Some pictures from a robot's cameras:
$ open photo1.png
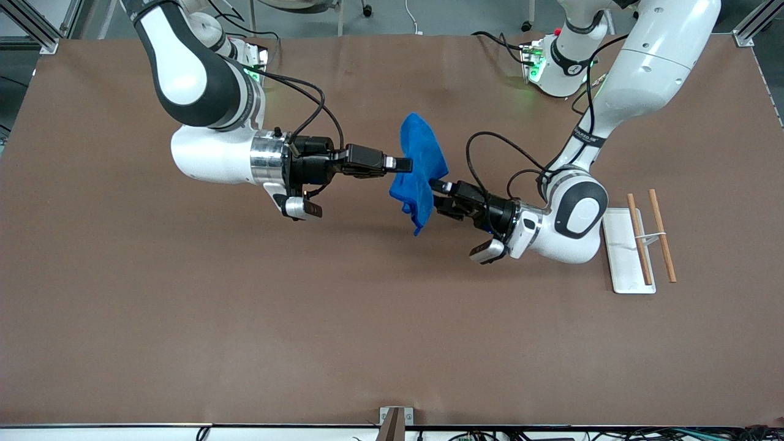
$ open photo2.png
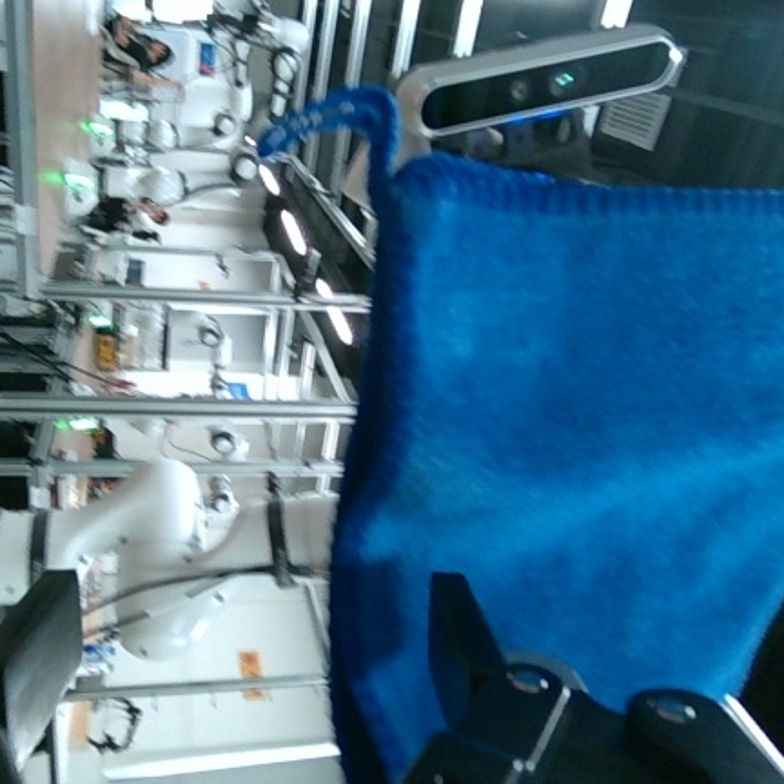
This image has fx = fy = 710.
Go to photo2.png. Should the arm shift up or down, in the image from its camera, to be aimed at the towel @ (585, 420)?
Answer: Up.
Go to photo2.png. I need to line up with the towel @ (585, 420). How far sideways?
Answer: Right: 3.0 inches.
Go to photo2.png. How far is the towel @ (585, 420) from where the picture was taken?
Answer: 6.3 inches.
